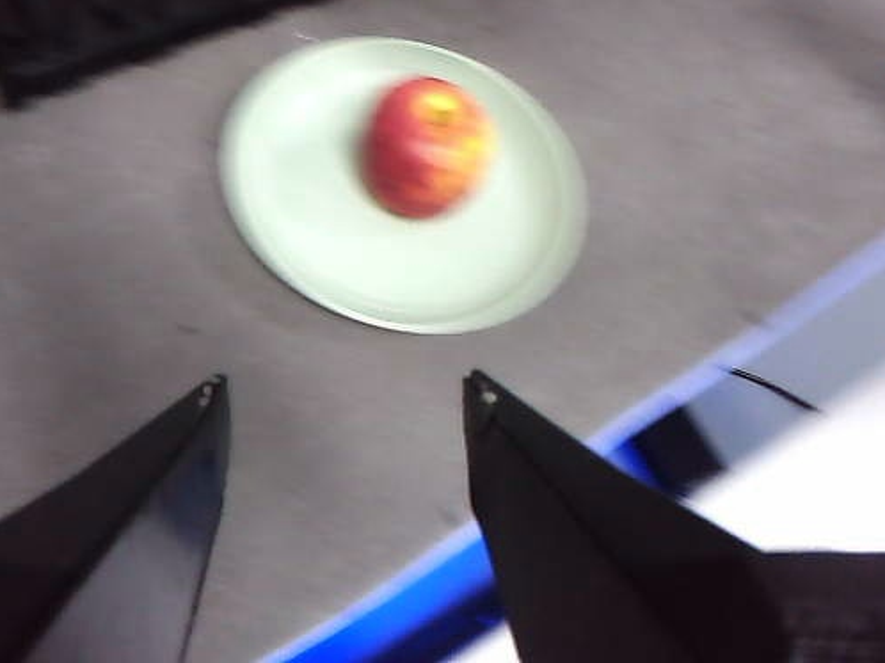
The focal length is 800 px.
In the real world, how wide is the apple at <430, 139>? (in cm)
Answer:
6.9 cm
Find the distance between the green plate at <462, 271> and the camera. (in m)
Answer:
0.456 m
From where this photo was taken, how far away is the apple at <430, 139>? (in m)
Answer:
0.432 m
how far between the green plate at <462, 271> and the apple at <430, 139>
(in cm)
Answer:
7.8 cm
